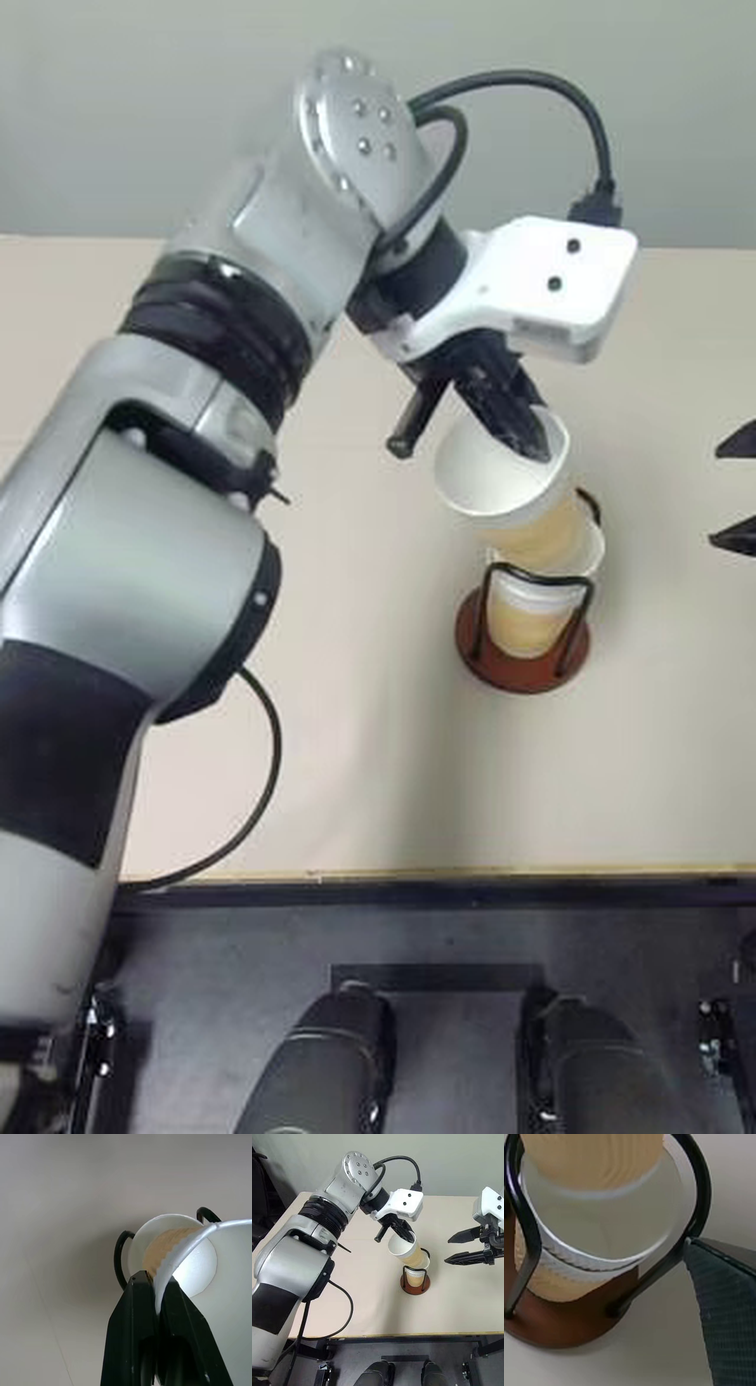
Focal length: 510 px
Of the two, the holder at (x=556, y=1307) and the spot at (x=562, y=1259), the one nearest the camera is the spot at (x=562, y=1259).
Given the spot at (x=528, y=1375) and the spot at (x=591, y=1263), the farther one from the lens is the spot at (x=528, y=1375).
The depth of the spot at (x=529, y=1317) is 31.0 centimetres.
